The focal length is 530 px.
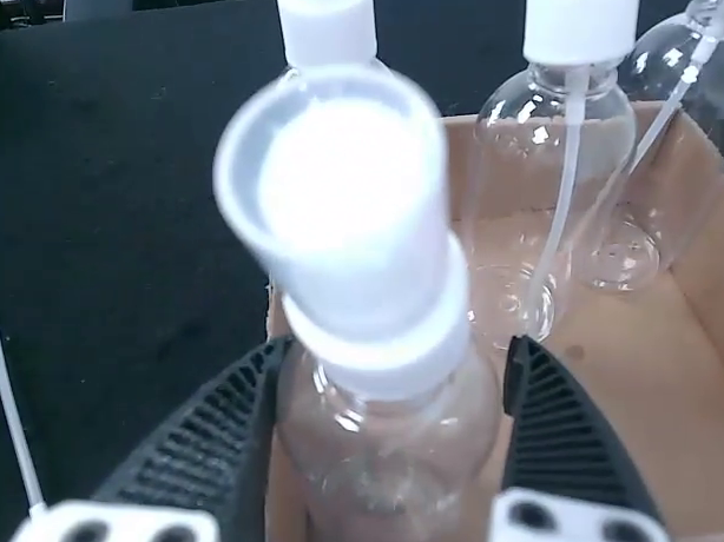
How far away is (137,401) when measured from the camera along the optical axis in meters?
0.192

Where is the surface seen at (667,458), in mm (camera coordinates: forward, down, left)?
(170, 59, -96)

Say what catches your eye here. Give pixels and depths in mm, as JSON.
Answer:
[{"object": "capped bottle", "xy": [387, 448], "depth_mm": 105}]

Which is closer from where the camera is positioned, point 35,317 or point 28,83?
point 35,317

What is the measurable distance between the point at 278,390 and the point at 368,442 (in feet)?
0.069

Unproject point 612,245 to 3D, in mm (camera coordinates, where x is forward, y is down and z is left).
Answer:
(209, -10, -97)

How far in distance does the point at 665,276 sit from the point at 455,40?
17.6cm

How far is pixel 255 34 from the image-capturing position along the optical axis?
0.326m

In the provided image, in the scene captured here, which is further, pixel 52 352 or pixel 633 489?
pixel 52 352

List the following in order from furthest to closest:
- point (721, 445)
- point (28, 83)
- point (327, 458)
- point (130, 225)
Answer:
1. point (28, 83)
2. point (130, 225)
3. point (721, 445)
4. point (327, 458)

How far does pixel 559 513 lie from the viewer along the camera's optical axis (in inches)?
3.00

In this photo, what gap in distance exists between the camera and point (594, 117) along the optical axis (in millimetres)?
124

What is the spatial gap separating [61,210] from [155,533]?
0.220 meters

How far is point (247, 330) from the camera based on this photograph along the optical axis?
205mm

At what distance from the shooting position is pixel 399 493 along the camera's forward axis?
11.0cm

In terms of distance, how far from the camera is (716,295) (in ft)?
0.622

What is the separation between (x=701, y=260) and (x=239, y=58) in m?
0.257

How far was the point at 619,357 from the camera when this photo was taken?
0.189 m
